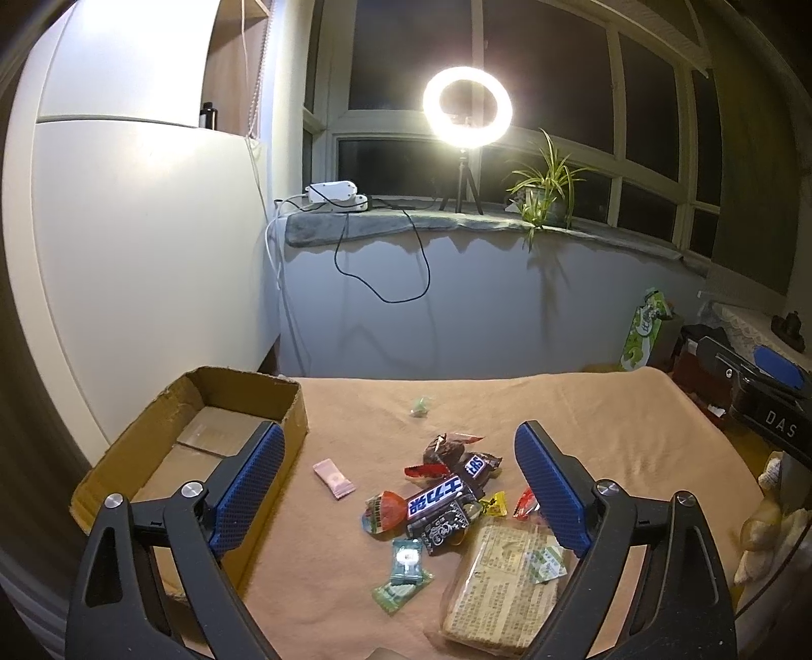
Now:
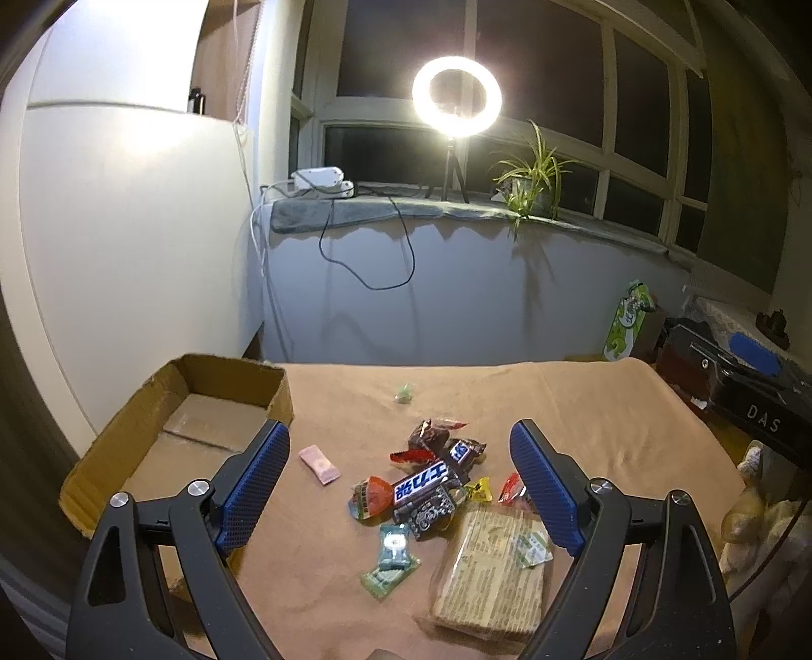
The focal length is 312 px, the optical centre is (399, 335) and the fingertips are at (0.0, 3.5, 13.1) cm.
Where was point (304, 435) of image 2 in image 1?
[319, 449]
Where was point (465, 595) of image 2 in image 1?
[477, 611]
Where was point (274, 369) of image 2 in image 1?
[289, 383]
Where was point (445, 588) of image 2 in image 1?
[457, 604]
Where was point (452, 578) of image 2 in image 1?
[464, 594]
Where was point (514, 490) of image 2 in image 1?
[530, 505]
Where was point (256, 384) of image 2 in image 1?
[271, 397]
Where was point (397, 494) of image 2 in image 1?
[411, 509]
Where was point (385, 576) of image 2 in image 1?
[397, 591]
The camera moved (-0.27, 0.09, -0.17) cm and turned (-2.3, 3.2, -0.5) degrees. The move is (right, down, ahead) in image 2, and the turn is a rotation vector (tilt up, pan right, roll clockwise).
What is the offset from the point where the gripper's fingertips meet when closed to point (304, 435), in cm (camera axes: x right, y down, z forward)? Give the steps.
Same point in image 1: (319, 449)
Lens distortion: small
Corrected for the turn = (319, 449) rotated by (2.3, -3.2, 0.5) degrees = (300, 436)
Parallax in x = 300 − 304 = -4 px, too small to triangulate
Depth ≈ 32.3 cm
Right of the camera ≈ -10.6 cm
Down from the camera ≈ 11.1 cm
From the fingertips = (right, down, depth) − fingertips = (-10.6, 11.1, 32.3) − (0.0, 3.5, 13.1) = (-10.6, 7.6, 19.2) cm
Between the fingers? no
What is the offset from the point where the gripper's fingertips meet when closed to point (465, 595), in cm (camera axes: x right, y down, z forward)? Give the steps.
Same point in image 1: (477, 611)
Lens distortion: too large to triangulate
Depth ≈ 15.1 cm
Right of the camera ≈ 4.4 cm
Down from the camera ≈ 17.4 cm
From the fingertips = (right, down, depth) − fingertips = (4.4, 17.4, 15.1) − (0.0, 3.5, 13.1) = (4.4, 13.9, 2.0) cm
Between the fingers? no
